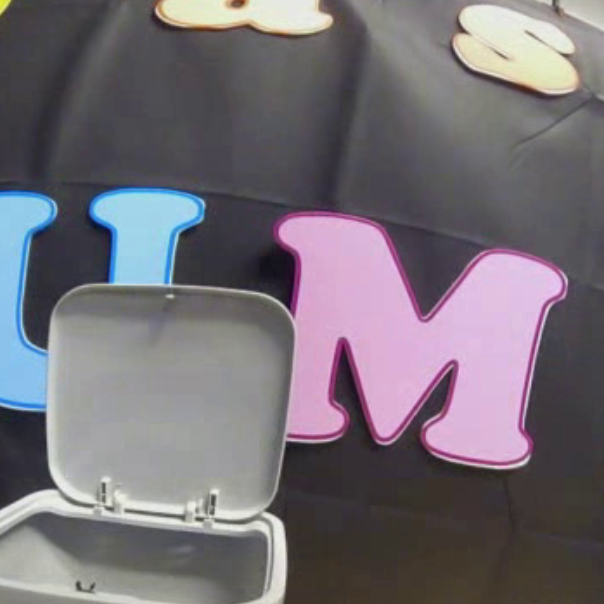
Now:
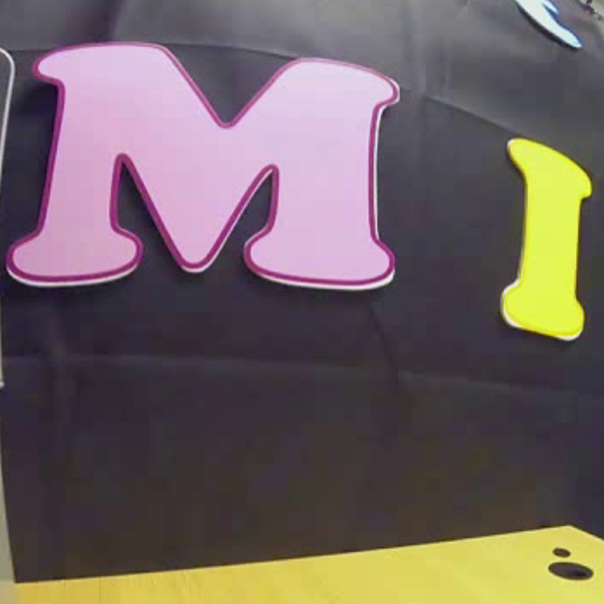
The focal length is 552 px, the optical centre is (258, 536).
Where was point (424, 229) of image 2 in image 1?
[564, 412]
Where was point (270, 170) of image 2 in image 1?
[452, 364]
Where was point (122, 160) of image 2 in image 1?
[342, 343]
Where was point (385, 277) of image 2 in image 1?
[522, 460]
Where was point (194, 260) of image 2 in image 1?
[384, 435]
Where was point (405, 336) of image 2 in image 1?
[528, 505]
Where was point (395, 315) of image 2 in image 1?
[524, 487]
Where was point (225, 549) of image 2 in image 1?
out of view
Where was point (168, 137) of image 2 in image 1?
[379, 325]
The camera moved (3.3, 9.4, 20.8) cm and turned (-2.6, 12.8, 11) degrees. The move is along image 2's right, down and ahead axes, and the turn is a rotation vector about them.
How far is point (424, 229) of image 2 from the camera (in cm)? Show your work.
In image 1: (564, 412)
Lens distortion: too large to triangulate
Depth ≈ 45.9 cm
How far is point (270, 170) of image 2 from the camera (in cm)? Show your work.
In image 1: (452, 364)
Lens distortion: too large to triangulate
Depth ≈ 39.7 cm
